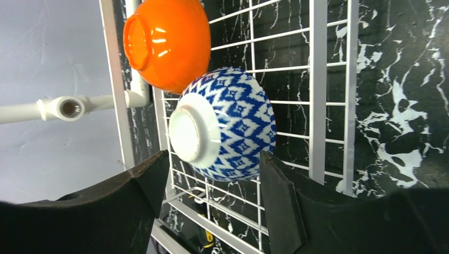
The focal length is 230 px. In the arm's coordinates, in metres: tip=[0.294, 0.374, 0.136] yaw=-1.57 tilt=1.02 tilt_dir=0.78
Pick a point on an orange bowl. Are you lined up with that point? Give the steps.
Orange bowl: pixel (165, 30)
Where the gripper would land if it went straight down: (272, 139)
Gap right in the image ≈ -0.101 m
Gap up in the image ≈ 0.094 m
Image right, in the arm's axes = (cos(yaw), sin(yaw)) = (cos(-1.57), sin(-1.57)) = (0.001, -1.000)
Image up, in the arm's axes = (-sin(yaw), cos(yaw)) = (1.000, 0.001)
Move = gap right · image right + gap up · image up = -0.101 · (0.001, -1.000) + 0.094 · (1.000, 0.001) = (0.094, 0.101) m
New position = tip + move = (0.294, 0.374) + (0.094, 0.101) = (0.388, 0.475) m
Length of the move = √(0.094² + 0.101²) = 0.138 m
Lined up (within 0.02 m)? 0.138 ≥ 0.02, so no
